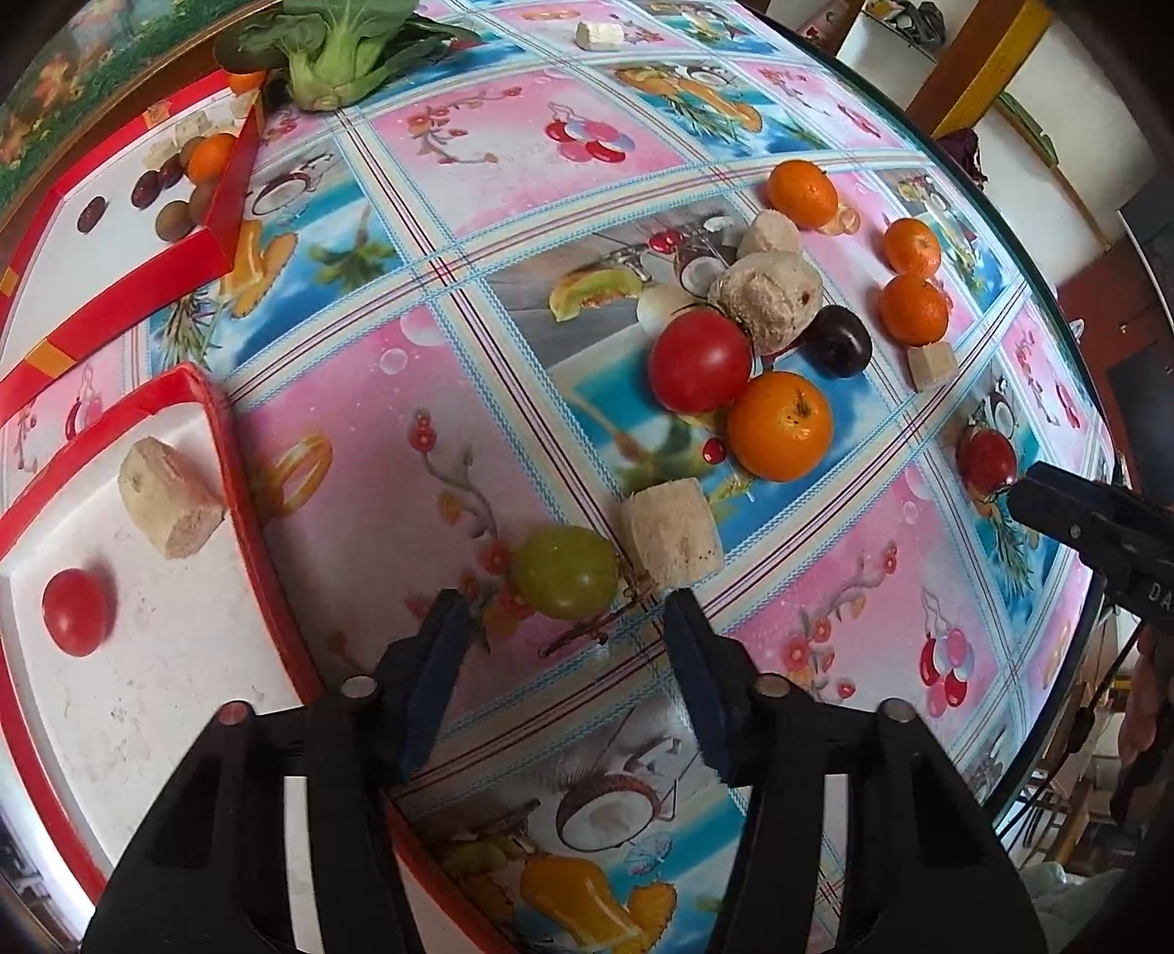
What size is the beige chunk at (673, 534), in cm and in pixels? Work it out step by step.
Physical size ≈ 2.8 cm
Edges: (654, 486), (692, 583)
Size in the image = √((692 − 654)² + (583 − 486)²) = 104 px
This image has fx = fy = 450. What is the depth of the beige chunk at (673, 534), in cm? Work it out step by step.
Depth = focal length × physical size ÷ size in the image = 450 × 2.8 ÷ 104 = 12.1 cm
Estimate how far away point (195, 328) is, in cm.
13.9
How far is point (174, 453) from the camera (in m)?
0.115
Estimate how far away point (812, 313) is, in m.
0.130
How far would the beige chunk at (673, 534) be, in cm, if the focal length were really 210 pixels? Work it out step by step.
Depth = focal length × physical size ÷ size in the image = 210 × 2.8 ÷ 104 = 5.7 cm
